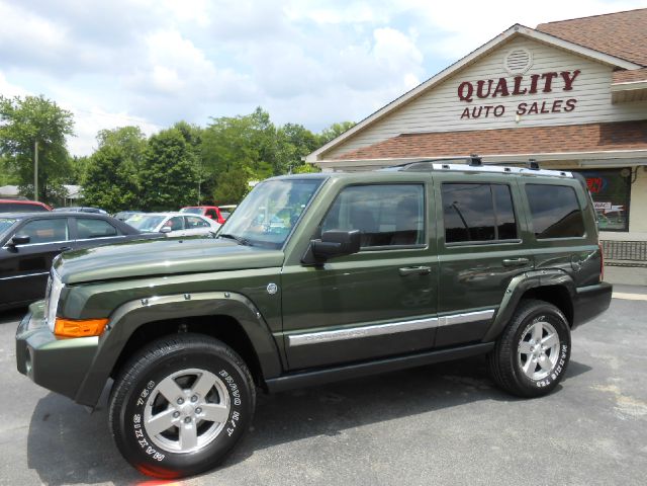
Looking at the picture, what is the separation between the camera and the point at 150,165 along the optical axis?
56.4 m

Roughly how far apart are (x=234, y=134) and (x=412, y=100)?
60284 millimetres

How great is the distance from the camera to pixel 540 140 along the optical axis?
1308 cm

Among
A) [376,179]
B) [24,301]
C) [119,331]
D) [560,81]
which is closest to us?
[119,331]

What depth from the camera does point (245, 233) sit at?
3920 mm

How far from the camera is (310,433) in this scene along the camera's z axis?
361 centimetres

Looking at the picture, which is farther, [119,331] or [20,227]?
[20,227]

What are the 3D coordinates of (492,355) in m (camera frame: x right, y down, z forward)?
(1.44, 0.96, 4.27)

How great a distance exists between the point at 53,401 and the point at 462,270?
3.48 metres

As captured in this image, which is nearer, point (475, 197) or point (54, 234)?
point (475, 197)

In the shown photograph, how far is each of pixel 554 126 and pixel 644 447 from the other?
11892 mm

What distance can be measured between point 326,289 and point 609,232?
11589mm

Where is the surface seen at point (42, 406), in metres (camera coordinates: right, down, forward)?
(-2.26, 1.31, 4.05)

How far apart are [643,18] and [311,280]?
1799 cm

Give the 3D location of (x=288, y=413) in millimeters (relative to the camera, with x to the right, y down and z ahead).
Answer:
(-274, 1339, 3957)

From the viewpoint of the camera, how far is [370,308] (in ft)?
11.6

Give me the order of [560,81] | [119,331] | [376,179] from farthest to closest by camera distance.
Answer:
[560,81] → [376,179] → [119,331]

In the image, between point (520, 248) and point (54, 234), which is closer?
point (520, 248)

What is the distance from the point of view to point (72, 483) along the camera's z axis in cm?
293

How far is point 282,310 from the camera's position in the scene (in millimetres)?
3246

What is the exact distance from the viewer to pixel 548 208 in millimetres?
4500

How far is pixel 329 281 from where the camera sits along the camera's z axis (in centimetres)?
338

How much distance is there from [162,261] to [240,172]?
55.7m
